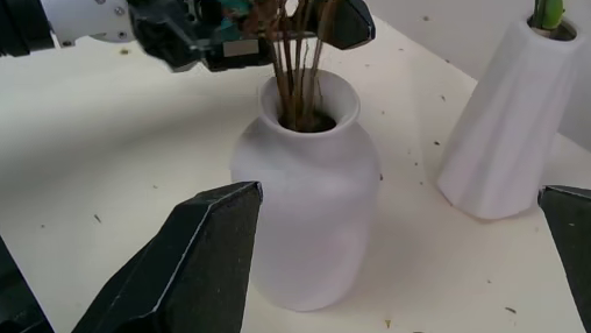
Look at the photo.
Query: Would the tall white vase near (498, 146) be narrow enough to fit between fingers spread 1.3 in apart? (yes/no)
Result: no
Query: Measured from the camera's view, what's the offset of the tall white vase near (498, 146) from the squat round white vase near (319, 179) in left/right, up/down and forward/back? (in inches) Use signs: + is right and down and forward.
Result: (4.4, -0.7, 4.0)
